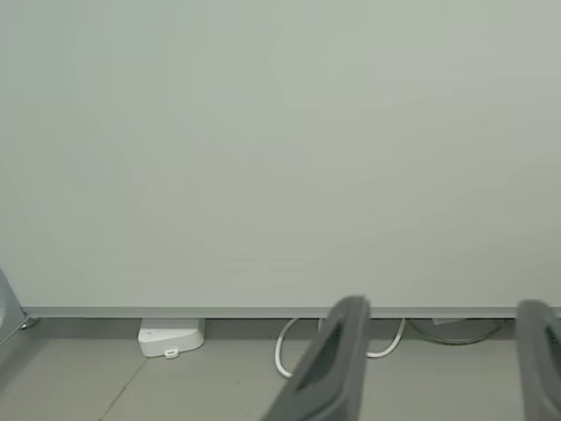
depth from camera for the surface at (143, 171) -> 0.809 m.
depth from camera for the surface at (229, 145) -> 0.756 m.
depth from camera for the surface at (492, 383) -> 0.736 m.
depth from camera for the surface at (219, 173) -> 0.779 m.
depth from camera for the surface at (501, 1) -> 0.585 m.
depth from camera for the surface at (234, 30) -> 0.687 m.
